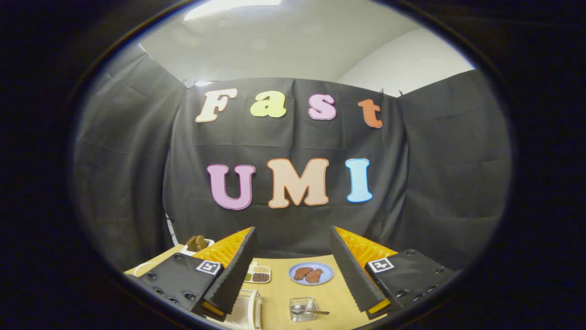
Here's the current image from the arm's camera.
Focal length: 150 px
> Would you say the surface at (317, 61) is behind the surface at (319, 139), depth-wise, from the camera's view?
Yes
> What is the distance between the camera and the surface at (273, 103)? Answer in a sentence.
The range from the camera to the surface at (273, 103) is 36 inches.
> depth from camera for the surface at (355, 106)
Answer in a sentence.
From where the picture was taken, the surface at (355, 106) is about 36 inches away.
